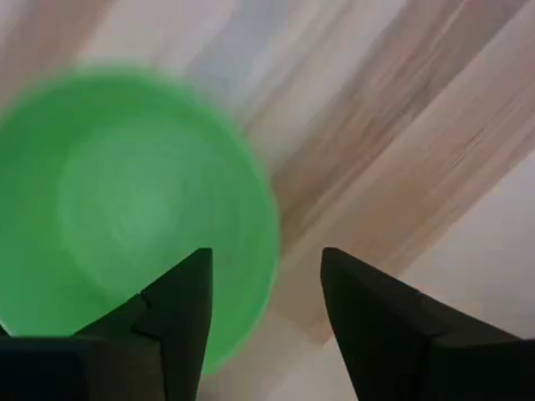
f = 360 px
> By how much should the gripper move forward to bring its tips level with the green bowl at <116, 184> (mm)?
Close to 59 millimeters.
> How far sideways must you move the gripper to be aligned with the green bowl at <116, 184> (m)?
It comes to 0.064 meters left.
